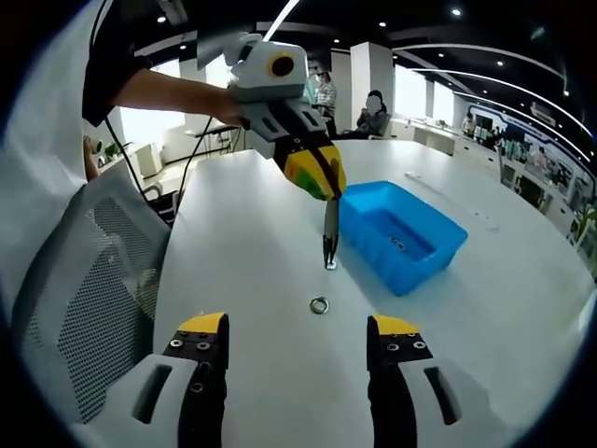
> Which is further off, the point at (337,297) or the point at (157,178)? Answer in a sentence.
In this photo, of the point at (337,297) and the point at (157,178), the more distant one is the point at (157,178).
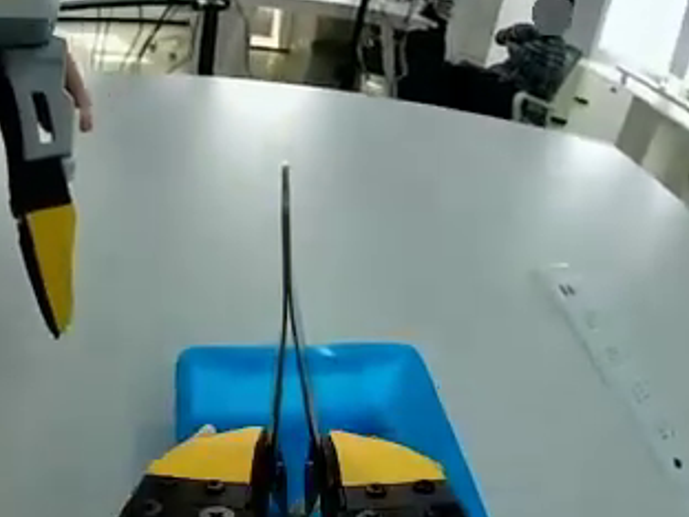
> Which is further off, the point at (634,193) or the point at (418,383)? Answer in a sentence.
In this photo, of the point at (634,193) and the point at (418,383), the more distant one is the point at (634,193).
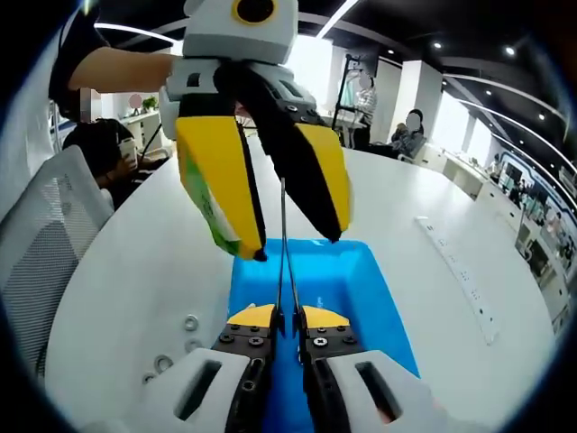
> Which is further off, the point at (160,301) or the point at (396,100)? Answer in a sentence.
In this photo, of the point at (160,301) and the point at (396,100), the more distant one is the point at (396,100).
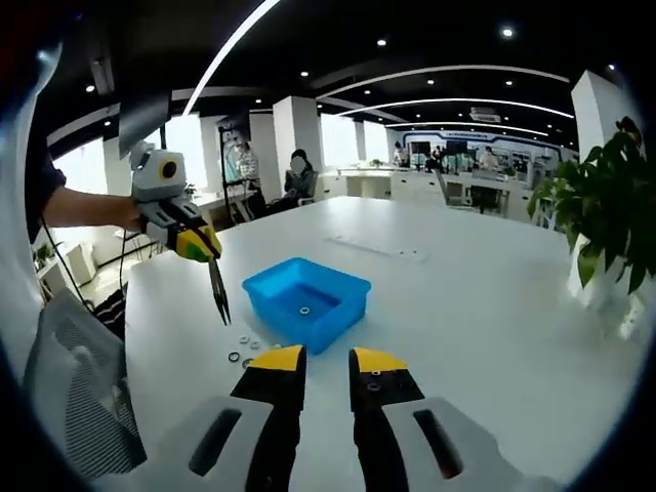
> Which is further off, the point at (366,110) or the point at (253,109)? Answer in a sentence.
In this photo, of the point at (366,110) and the point at (253,109), the more distant one is the point at (366,110).
